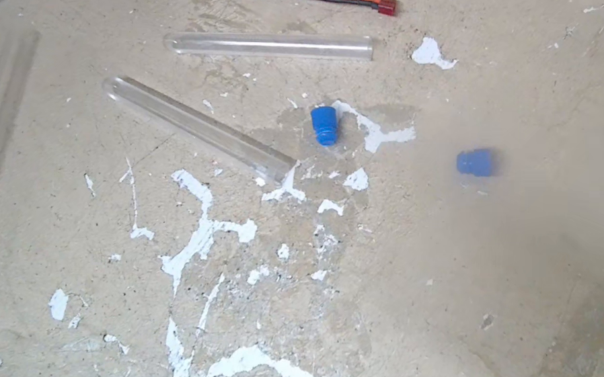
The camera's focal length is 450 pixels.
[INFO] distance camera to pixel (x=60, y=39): 39.5 cm
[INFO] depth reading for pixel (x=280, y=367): 26.1 cm
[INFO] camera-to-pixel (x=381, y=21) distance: 31.8 cm
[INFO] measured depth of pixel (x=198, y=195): 31.4 cm
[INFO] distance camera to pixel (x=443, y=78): 28.9 cm
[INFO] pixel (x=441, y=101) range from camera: 28.4 cm
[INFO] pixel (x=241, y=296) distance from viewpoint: 28.2 cm
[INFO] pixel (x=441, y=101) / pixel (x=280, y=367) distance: 17.8 cm
